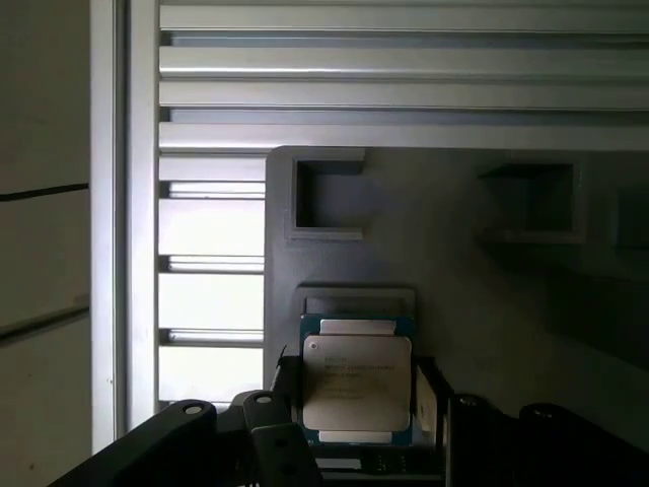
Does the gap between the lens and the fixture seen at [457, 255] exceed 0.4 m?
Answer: No
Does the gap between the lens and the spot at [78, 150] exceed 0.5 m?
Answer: Yes
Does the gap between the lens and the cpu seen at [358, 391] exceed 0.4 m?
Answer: No
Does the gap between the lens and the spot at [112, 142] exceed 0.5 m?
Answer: No
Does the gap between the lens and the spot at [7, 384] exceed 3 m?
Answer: No
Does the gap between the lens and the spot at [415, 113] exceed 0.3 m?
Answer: No
